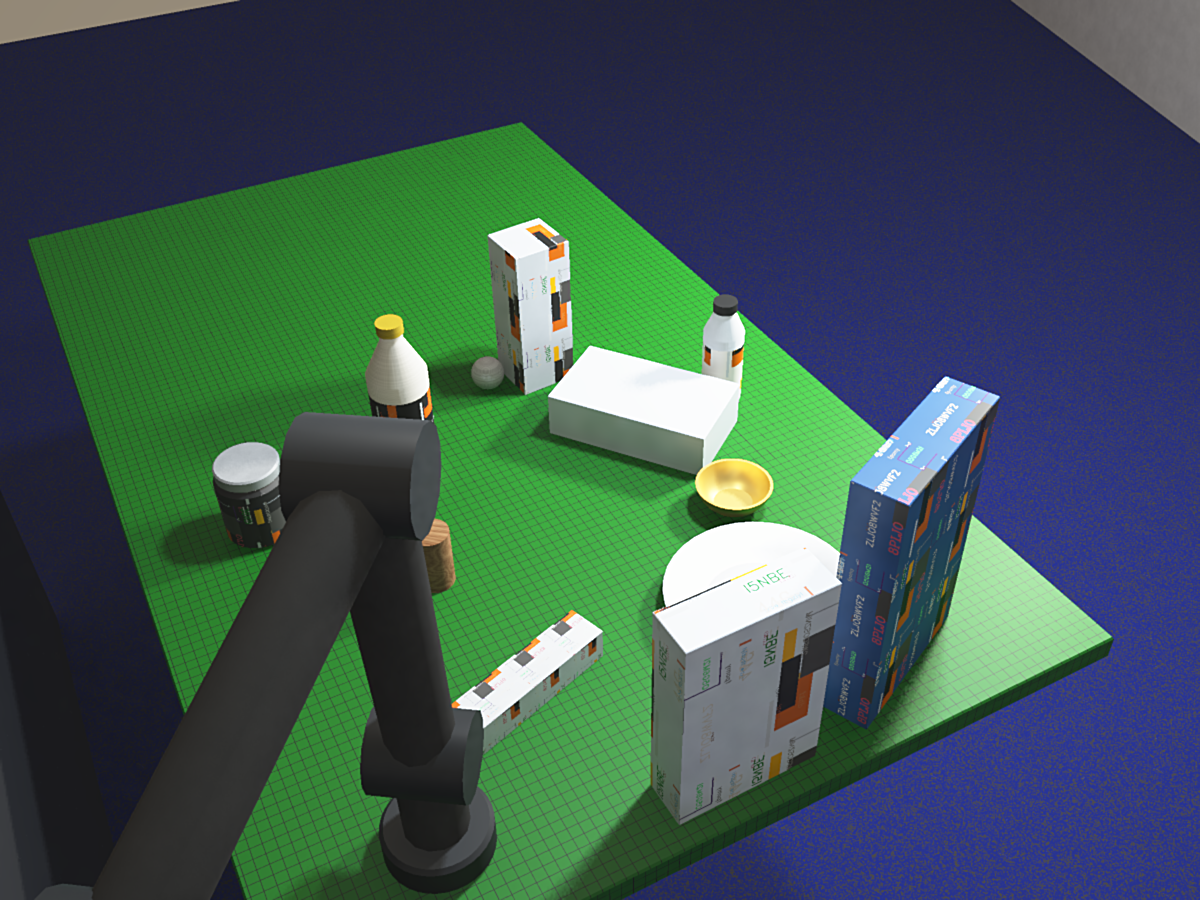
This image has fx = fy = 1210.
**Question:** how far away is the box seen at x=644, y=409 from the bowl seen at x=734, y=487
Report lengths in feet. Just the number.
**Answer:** 0.5

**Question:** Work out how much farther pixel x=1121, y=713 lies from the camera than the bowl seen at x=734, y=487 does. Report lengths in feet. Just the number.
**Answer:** 2.4

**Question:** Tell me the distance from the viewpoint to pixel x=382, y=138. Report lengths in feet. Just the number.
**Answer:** 13.2

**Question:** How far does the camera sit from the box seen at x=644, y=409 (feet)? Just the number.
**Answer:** 4.8

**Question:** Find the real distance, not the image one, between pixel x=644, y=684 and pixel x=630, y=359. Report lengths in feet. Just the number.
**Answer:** 1.6

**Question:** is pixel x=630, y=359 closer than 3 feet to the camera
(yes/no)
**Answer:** no

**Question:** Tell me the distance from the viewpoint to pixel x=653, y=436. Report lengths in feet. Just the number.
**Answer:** 4.7

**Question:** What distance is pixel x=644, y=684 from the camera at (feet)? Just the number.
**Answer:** 4.0

